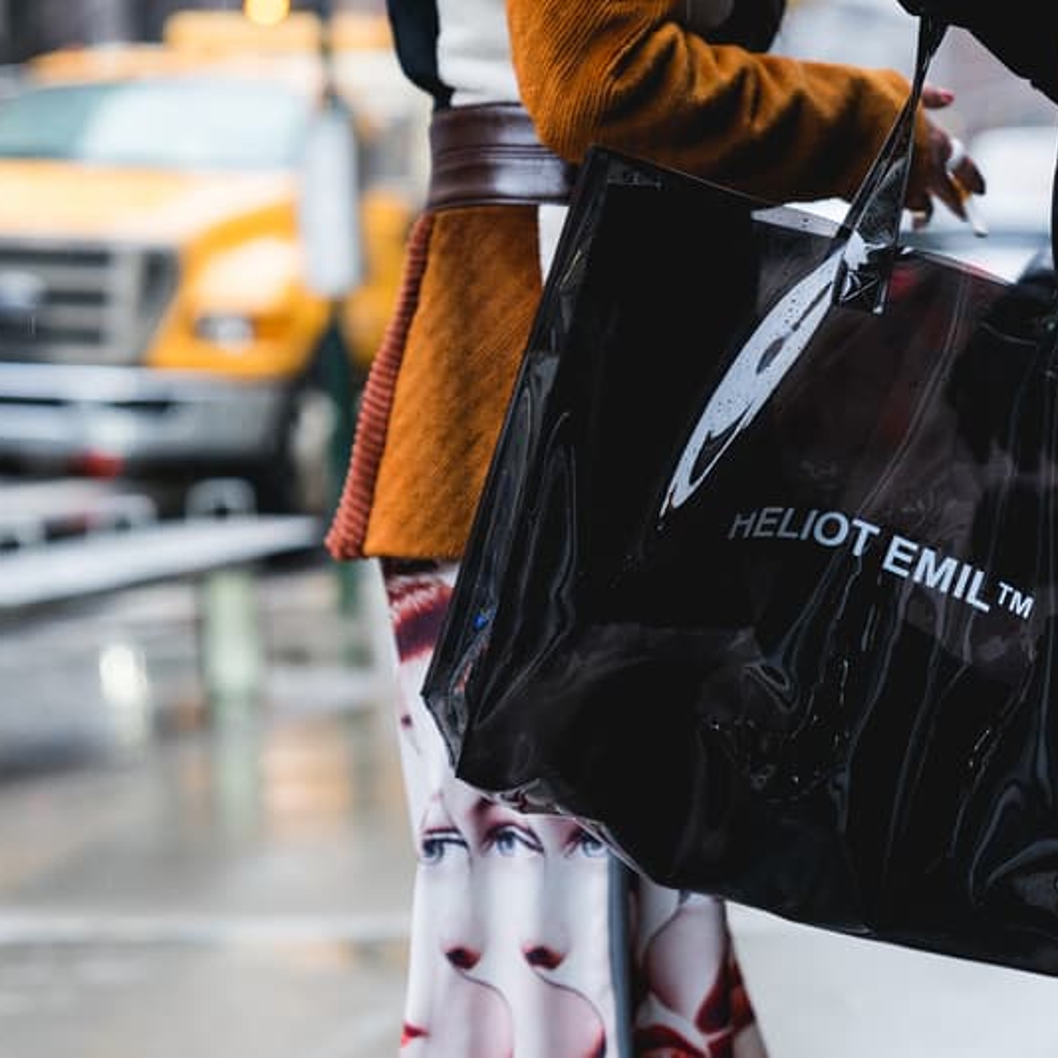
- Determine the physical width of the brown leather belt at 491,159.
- about 0.08 metres
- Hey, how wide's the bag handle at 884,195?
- about 0.03 metres
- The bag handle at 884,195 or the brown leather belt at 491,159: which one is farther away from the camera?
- the brown leather belt
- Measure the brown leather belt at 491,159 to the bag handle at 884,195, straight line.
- about 0.56 metres
